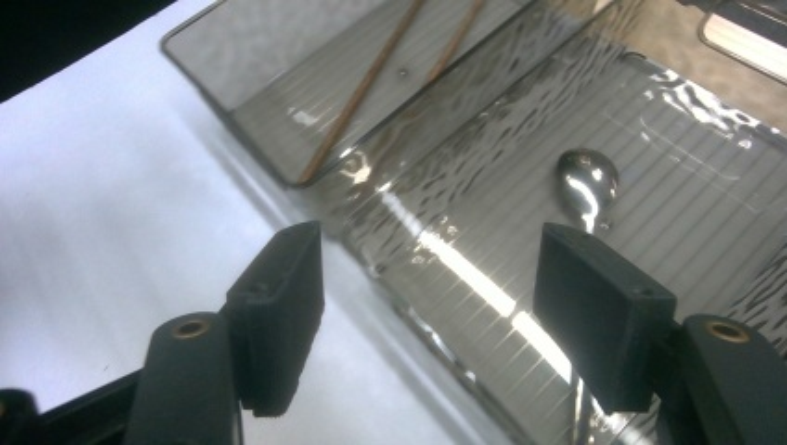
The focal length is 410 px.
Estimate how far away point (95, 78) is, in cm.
35.3
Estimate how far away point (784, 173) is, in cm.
24.6
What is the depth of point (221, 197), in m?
0.287
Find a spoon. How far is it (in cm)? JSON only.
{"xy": [585, 167], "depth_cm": 25.7}
